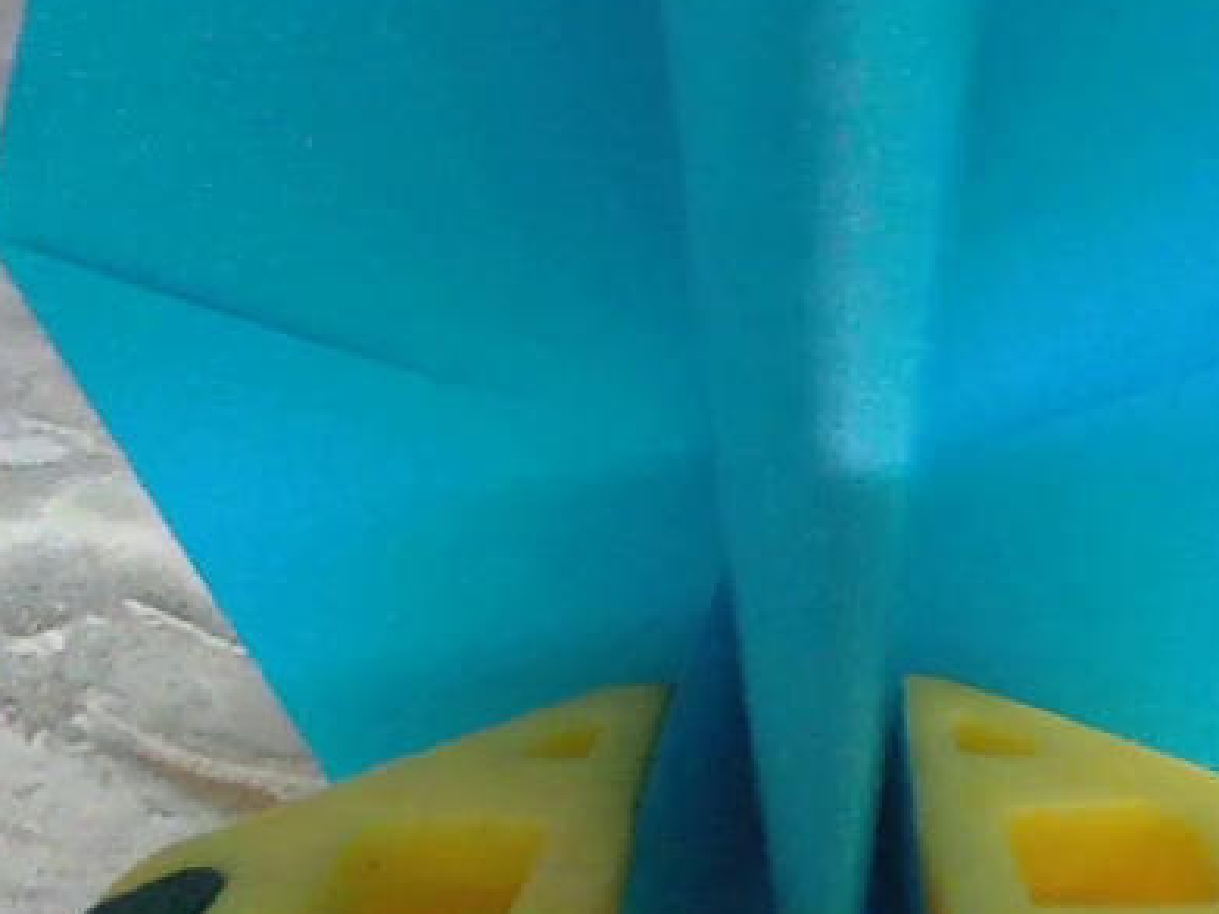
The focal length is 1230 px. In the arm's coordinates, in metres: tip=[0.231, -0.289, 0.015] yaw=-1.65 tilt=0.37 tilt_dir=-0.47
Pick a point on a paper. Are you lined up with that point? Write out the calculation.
Paper: at (363, 157)
Going straight down, the gripper lands at: (768, 746)
Gap right in the picture ≈ -0.027 m
Gap up in the picture ≈ 0.044 m
Picture right, in the arm's axes = (cos(yaw), sin(yaw)) = (cos(-1.65), sin(-1.65)) = (-0.079, -0.997)
Picture up, in the arm's axes = (-sin(yaw), cos(yaw)) = (0.997, -0.079)
Move = gap right · picture right + gap up · picture up = -0.027 · (-0.079, -0.997) + 0.044 · (0.997, -0.079) = (0.046, 0.023) m
Goal = tip + move = (0.231, -0.289) + (0.046, 0.023) = (0.277, -0.266) m
Length of the move = √(0.046² + 0.023²) = 0.051 m
Lined up (within 0.02 m)? 0.051 ≥ 0.02, so no
